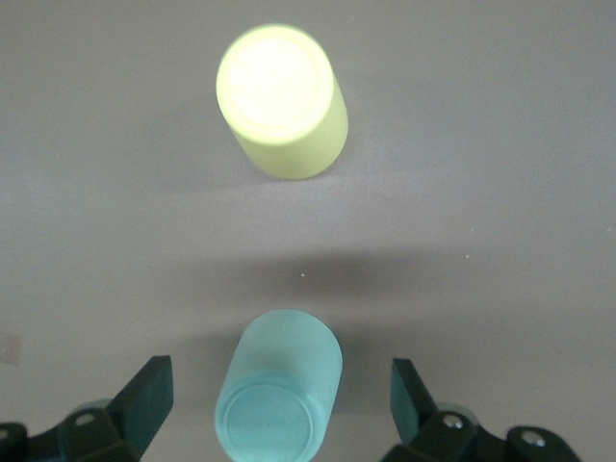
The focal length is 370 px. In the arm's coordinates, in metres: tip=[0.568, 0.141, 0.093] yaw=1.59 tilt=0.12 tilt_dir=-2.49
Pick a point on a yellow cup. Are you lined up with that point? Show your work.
Yellow cup: pixel (281, 103)
Where the gripper would land: (299, 327)
Error right in the picture ≈ -0.002 m
Error up in the picture ≈ 0.121 m
Picture right, in the arm's axes = (cos(yaw), sin(yaw)) = (cos(1.59), sin(1.59)) = (-0.019, 1.000)
Picture up, in the arm's axes = (-sin(yaw), cos(yaw)) = (-1.000, -0.019)
Move = error right × picture right + error up × picture up = -0.002 × (-0.019, 1.000) + 0.121 × (-1.000, -0.019) = (-0.121, -0.004) m
Goal = tip + move = (0.568, 0.141) + (-0.121, -0.004) = (0.447, 0.137) m
Length of the move = √((-0.121)² + (-0.004)²) = 0.121 m
Lined up (within 0.02 m)? 0.121 ≥ 0.02, so no
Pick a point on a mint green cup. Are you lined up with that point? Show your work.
Mint green cup: pixel (276, 397)
Where the gripper would land: (299, 327)
Error right in the picture ≈ -0.005 m
Error up in the picture ≈ -0.018 m
Picture right, in the arm's axes = (cos(yaw), sin(yaw)) = (cos(1.59), sin(1.59)) = (-0.019, 1.000)
Picture up, in the arm's axes = (-sin(yaw), cos(yaw)) = (-1.000, -0.019)
Move = error right × picture right + error up × picture up = -0.005 × (-0.019, 1.000) + (-0.018) × (-1.000, -0.019) = (0.018, -0.005) m
Goal = tip + move = (0.568, 0.141) + (0.018, -0.005) = (0.586, 0.136) m
Length of the move = √(0.018² + (-0.005)²) = 0.019 m
Lined up (within 0.02 m)? 0.019 < 0.02, so yes
